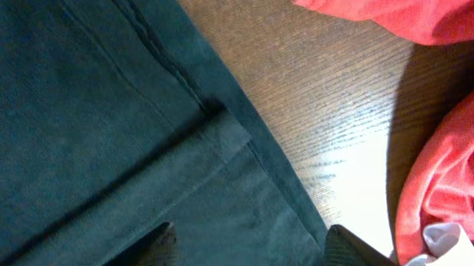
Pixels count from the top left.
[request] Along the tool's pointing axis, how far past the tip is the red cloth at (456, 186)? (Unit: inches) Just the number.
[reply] 3.2
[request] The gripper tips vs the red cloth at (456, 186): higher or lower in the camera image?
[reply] lower
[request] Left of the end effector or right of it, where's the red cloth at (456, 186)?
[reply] right
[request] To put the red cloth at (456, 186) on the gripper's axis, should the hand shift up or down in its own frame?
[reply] down
